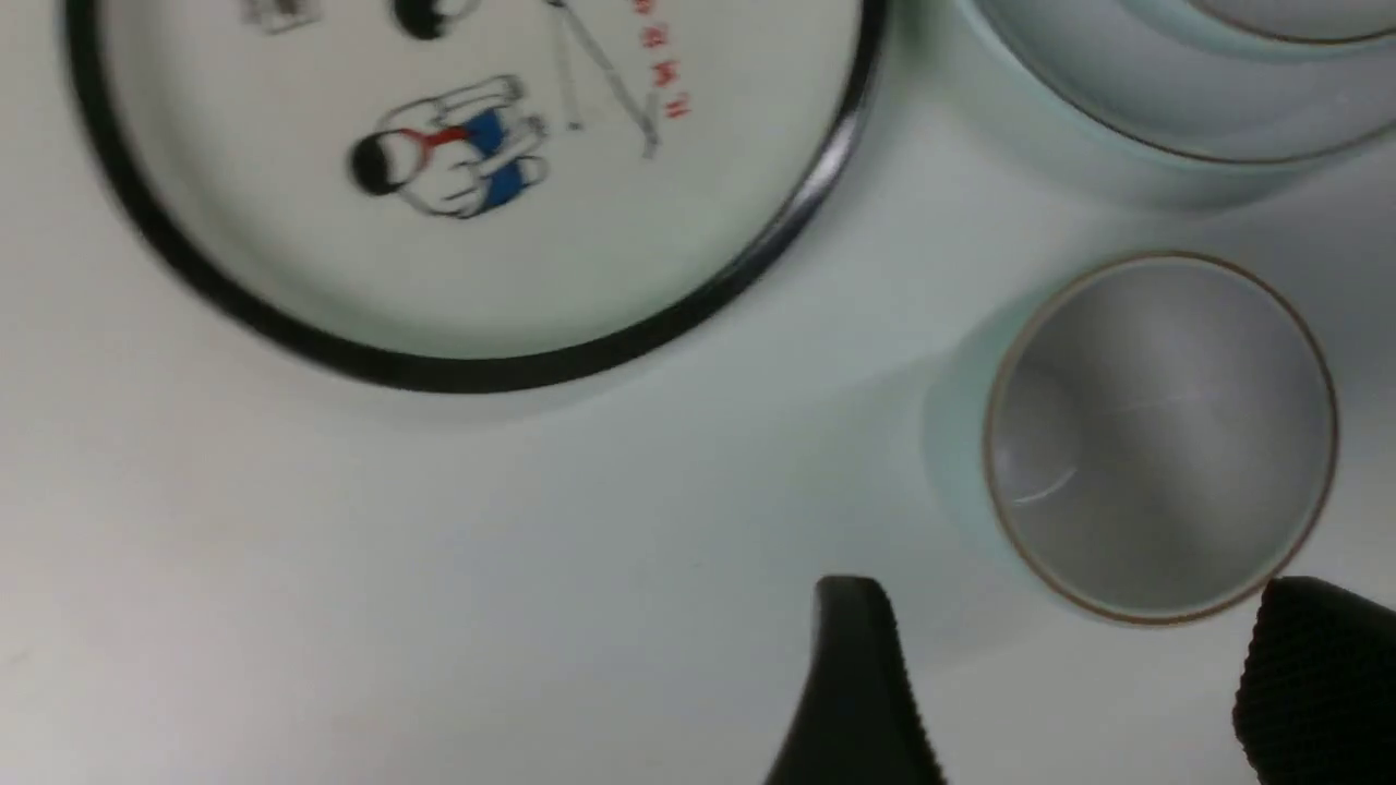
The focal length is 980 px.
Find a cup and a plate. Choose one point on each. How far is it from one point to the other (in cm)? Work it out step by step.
Cup: at (1131, 401), depth ≈ 24.7 cm
Plate: at (467, 186), depth ≈ 24.6 cm
Offset in the image plane ≈ 17.4 cm
Depth offset = 24.7 − 24.6 = 0.1 cm
Total distance = √(offset in the image plane² + depth offset²) = √(17.4² + 0.1²) = 17.4 cm
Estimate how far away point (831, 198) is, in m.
0.265
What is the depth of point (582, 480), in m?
0.252
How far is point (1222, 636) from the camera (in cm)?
27.2
